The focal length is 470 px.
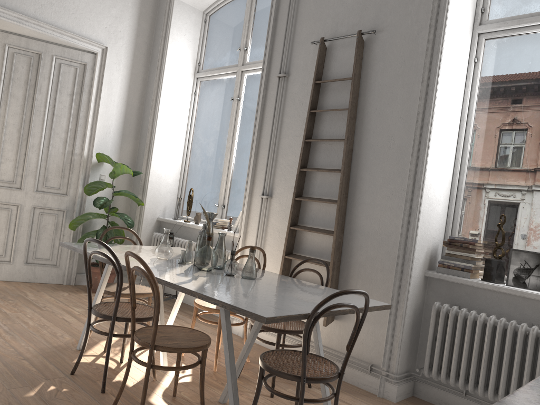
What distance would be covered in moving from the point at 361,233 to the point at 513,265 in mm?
1084

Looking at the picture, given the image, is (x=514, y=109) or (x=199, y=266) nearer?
(x=199, y=266)

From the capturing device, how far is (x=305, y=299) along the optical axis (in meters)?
2.59

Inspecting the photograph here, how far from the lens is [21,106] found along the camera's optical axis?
5.38 metres

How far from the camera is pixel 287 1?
14.8 ft

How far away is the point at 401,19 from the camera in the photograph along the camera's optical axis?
364 cm

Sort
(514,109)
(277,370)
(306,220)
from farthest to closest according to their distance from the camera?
(306,220), (514,109), (277,370)

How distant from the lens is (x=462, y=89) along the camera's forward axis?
3.68 meters

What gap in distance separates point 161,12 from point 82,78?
1.37 metres

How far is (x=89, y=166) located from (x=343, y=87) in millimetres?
3330

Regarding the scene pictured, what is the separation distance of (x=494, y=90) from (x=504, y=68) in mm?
170

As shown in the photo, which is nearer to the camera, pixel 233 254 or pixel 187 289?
pixel 187 289

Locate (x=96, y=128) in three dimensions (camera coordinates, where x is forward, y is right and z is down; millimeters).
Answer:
(5670, -2107, -941)

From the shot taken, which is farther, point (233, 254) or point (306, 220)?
point (306, 220)

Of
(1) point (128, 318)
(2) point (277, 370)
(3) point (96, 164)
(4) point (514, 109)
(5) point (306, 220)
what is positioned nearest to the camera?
(2) point (277, 370)

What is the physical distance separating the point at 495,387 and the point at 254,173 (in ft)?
8.84

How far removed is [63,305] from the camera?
4.71 m

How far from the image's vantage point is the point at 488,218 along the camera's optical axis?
3.53 metres

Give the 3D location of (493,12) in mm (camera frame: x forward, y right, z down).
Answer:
(3663, 1753, -1521)

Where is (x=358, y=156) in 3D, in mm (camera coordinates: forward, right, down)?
(3782, 719, -406)

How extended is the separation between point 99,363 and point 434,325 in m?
2.38

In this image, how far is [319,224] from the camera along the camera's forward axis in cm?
398

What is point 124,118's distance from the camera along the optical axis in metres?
5.97
